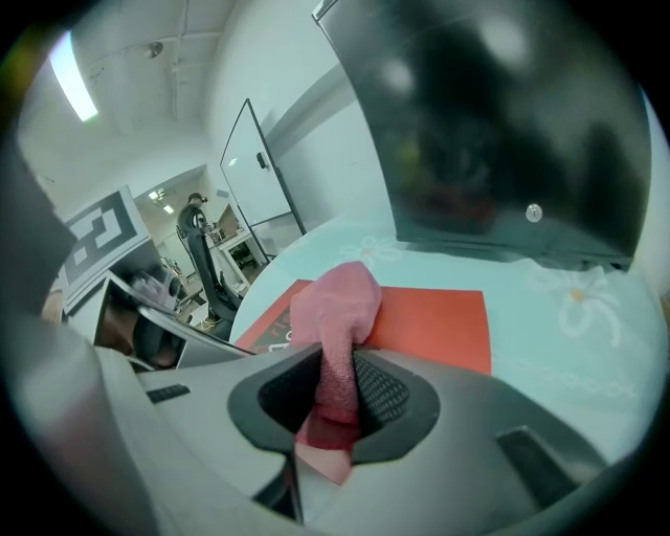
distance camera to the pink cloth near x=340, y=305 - 119 mm.
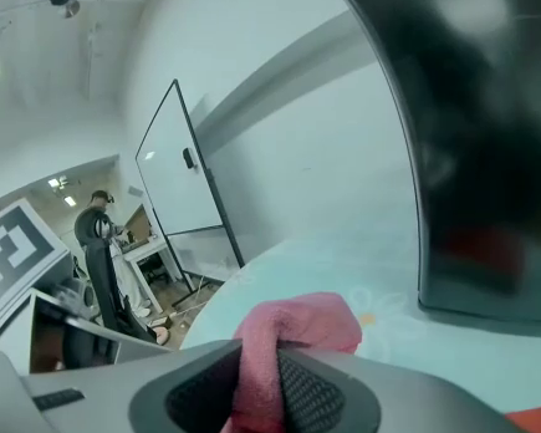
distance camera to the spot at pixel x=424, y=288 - 176 mm.
